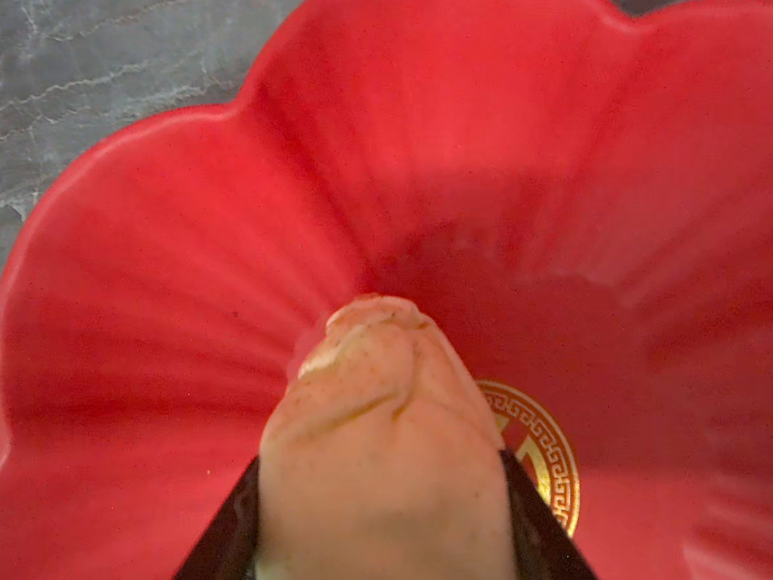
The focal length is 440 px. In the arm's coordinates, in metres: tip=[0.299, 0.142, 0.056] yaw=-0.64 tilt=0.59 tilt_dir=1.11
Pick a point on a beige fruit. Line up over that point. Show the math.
Beige fruit: at (379, 448)
Spot straight below the gripper: (369, 483)
Gap right in the picture ≈ 0.004 m
Gap up in the picture ≈ 0.014 m
Picture right, in the arm's axes = (cos(yaw), sin(yaw)) = (cos(-0.64), sin(-0.64)) = (0.802, -0.597)
Picture up, in the arm's axes = (-sin(yaw), cos(yaw)) = (0.597, 0.802)
Move = gap right × picture right + gap up × picture up = 0.004 × (0.802, -0.597) + 0.014 × (0.597, 0.802) = (0.012, 0.009) m
New position = tip + move = (0.299, 0.142) + (0.012, 0.009) = (0.311, 0.151) m
Length of the move = √(0.012² + 0.009²) = 0.015 m
Lined up to begin with (within 0.02 m)? 0.015 < 0.02, so yes
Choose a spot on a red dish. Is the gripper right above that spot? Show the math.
Red dish: at (432, 89)
Spot straight below the gripper: (369, 483)
Gap right in the picture ≈ 0.016 m
Gap up in the picture ≈ 0.086 m
Picture right, in the arm's axes = (cos(yaw), sin(yaw)) = (cos(-0.64), sin(-0.64)) = (0.802, -0.597)
Picture up, in the arm's axes = (-sin(yaw), cos(yaw)) = (0.597, 0.802)
Move = gap right × picture right + gap up × picture up = 0.016 × (0.802, -0.597) + 0.086 × (0.597, 0.802) = (0.064, 0.059) m
New position = tip + move = (0.299, 0.142) + (0.064, 0.059) = (0.363, 0.201) m
Length of the move = √(0.064² + 0.059²) = 0.087 m
Lined up (within 0.02 m)? 0.087 ≥ 0.02, so no
